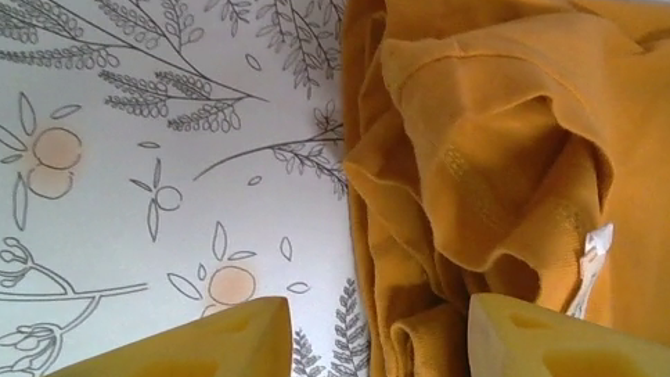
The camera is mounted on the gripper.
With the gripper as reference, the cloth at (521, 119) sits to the right.
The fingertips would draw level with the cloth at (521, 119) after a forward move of 4.8cm.
